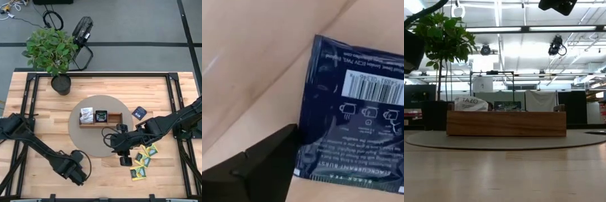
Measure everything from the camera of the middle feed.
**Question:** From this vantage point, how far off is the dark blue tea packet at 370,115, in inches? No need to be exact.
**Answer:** Close to 4 in.

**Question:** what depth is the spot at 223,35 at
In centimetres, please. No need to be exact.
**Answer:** Roughly 11 cm from the viewpoint.

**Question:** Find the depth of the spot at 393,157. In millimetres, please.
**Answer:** That's 98 mm.

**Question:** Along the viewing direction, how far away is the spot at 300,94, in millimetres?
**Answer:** 108 mm or so.

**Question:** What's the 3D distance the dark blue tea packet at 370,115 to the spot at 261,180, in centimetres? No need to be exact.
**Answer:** Somewhere around 5 cm.

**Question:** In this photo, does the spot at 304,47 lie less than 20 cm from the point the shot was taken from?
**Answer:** yes

